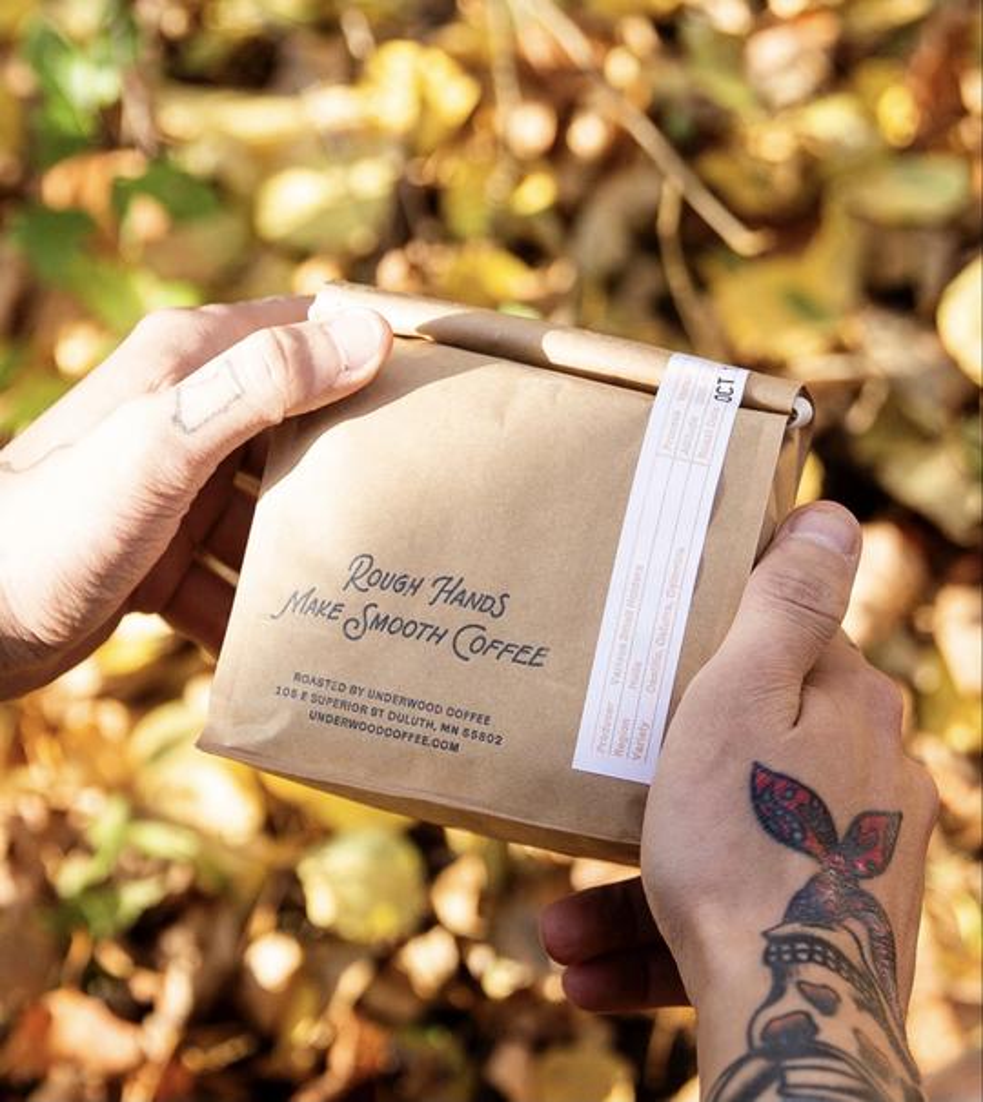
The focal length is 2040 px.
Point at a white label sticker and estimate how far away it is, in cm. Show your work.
Location: (658, 569)
Endpoints: (610, 773), (705, 361)
Apparent size = sqrt((705 - 610)**2 + (773 - 361)**2) = 423 px
Physical size ~ 11.7 cm
Depth = focal length * physical size / apparent size = 2040 * 11.7 / 423 = 56.4 cm
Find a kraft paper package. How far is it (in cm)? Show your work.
Location: (474, 574)
Endpoints: (304, 782), (654, 350)
Apparent size = sqrt((654 - 304)**2 + (782 - 350)**2) = 556 px
Physical size ~ 15.7 cm
Depth = focal length * physical size / apparent size = 2040 * 15.7 / 556 = 57.6 cm
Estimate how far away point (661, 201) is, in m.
0.860
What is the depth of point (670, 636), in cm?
56.6
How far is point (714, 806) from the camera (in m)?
0.558
